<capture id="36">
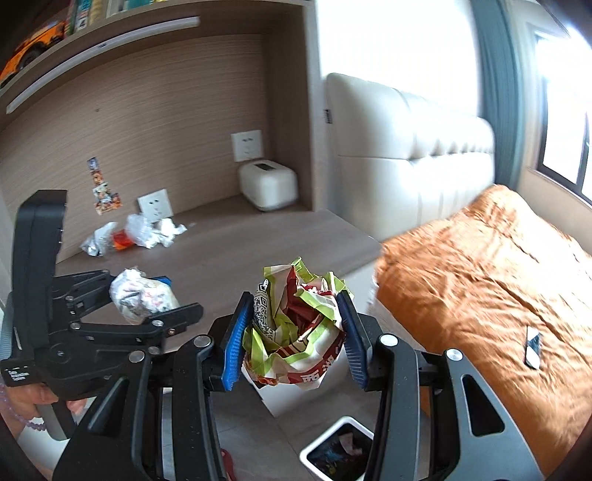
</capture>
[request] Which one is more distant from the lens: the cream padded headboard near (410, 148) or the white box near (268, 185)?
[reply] Farther: the cream padded headboard
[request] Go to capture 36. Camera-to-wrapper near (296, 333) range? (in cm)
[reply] It's 8.9cm away.
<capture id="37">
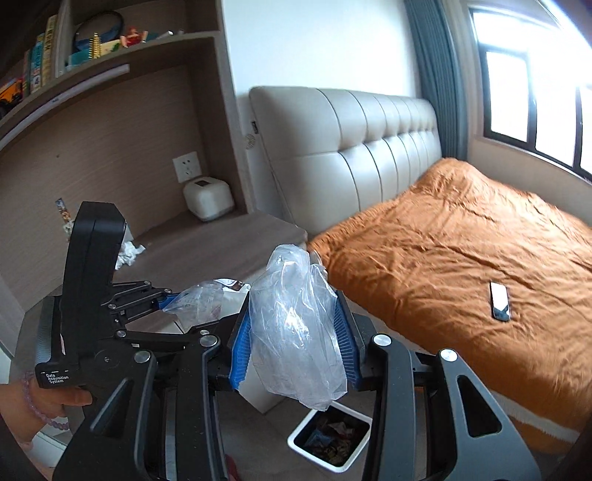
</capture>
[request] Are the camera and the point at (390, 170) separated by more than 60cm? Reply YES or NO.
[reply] YES
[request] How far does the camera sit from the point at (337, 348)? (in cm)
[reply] Approximately 9.7cm.
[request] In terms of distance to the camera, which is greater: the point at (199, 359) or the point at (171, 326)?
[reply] I think the point at (171, 326).
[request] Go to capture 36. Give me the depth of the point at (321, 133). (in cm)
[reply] 45.2cm from the camera.
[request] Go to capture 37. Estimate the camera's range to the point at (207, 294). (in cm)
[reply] I'd say 18.8cm.
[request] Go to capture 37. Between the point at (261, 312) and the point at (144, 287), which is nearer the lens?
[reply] That's the point at (261, 312).
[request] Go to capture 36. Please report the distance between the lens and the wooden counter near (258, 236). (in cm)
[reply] Maybe 46.7cm.
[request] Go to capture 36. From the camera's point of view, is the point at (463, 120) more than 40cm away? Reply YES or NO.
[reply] YES
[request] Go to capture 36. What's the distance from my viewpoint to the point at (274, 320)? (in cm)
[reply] Its depth is about 9.9cm.
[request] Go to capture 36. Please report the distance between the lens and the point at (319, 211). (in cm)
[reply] Its depth is about 54.5cm.
